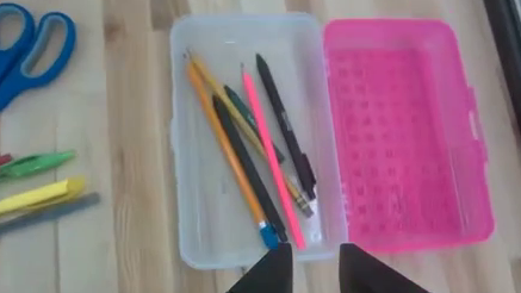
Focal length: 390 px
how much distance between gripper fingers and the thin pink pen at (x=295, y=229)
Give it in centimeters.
22.2 centimeters
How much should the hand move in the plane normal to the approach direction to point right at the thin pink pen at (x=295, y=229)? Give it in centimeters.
0.3 centimeters to the right, 9.0 centimeters down
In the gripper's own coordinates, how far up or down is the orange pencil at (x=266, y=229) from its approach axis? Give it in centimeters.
8.7 centimeters down
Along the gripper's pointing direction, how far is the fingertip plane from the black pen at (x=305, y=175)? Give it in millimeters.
227 millimeters
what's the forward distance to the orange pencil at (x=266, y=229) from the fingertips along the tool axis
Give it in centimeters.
19.7 centimeters
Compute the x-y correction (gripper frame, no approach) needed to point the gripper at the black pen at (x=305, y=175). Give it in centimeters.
1.3 centimeters to the right, 5.0 centimeters down
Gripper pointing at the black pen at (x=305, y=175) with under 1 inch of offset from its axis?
no
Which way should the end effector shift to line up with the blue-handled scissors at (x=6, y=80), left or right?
left
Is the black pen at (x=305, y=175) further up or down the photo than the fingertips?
up
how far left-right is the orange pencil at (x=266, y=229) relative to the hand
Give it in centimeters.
2.1 centimeters to the left
